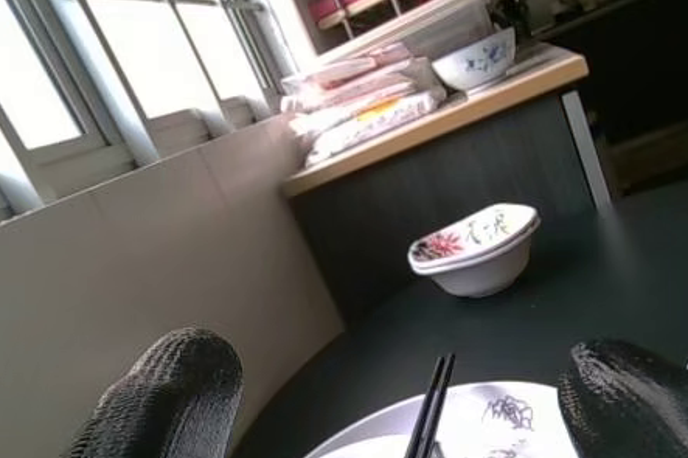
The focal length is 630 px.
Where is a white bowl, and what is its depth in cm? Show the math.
Position in the image: (476, 65)
Endpoints: (442, 81), (515, 48)
Apparent size = sqrt((515 - 442)^2 + (81 - 48)^2) = 80 px
True size: about 10.0 cm
Distance = focal length * true size / apparent size = 630 * 10.0 / 80 = 78.8 cm
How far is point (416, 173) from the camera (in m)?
0.807
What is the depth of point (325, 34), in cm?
117.2
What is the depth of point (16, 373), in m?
0.382
